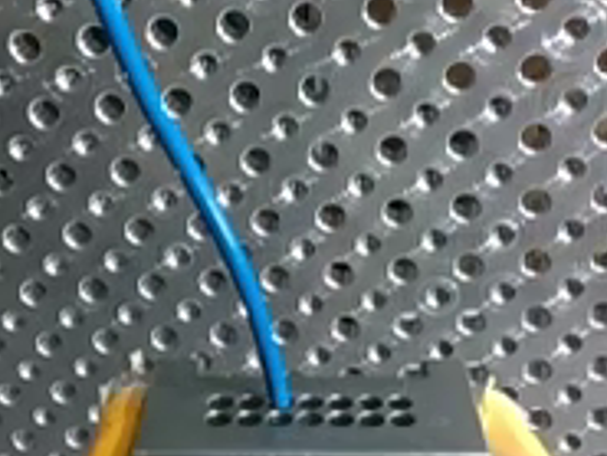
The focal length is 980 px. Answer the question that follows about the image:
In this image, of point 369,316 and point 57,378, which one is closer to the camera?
point 369,316

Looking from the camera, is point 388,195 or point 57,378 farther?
point 57,378

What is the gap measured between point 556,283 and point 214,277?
0.106m

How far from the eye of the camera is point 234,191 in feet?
0.985

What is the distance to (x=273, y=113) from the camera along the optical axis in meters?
0.284

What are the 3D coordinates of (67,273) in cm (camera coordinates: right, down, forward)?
(-7.6, 1.5, 31.6)

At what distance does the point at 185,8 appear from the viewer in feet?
0.893

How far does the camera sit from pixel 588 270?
0.298m

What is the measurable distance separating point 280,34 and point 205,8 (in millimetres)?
22

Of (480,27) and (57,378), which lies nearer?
(480,27)

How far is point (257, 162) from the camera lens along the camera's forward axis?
0.296 meters

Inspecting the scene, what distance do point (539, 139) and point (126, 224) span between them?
12.6cm

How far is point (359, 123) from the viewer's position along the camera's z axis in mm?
287

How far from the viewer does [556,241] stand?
0.966 ft

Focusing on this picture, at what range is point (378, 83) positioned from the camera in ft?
0.920

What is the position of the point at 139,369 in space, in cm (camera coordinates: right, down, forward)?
(-5.5, 4.8, 33.1)

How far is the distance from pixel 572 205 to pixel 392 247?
5.4 centimetres
